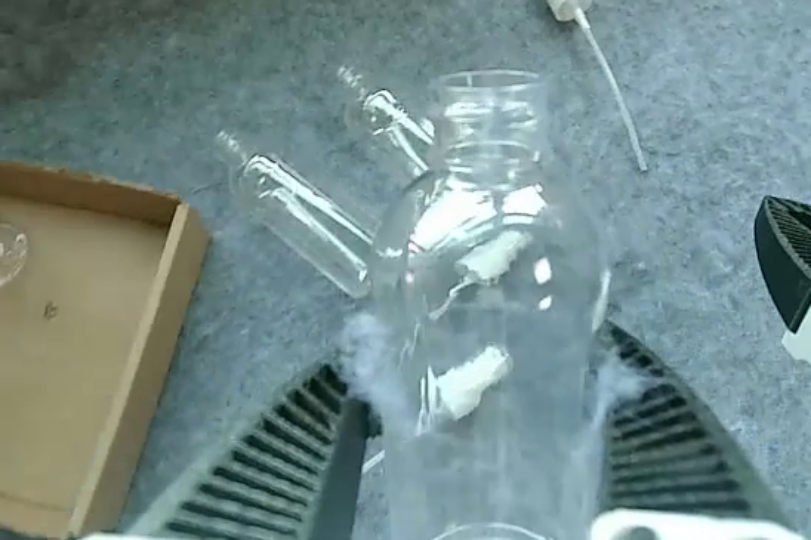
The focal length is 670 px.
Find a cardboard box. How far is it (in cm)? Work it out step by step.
Pixel: (153, 327)
Endpoints: (33, 536), (84, 175)
Apparent size = √((84 − 33)² + (536 − 175)²) = 365 px
Actual size ≈ 16.2 cm
Depth = focal length × actual size / apparent size = 670 × 16.2 / 365 = 29.7 cm
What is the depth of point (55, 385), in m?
0.34
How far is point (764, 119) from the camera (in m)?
0.37
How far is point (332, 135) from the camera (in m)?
0.38
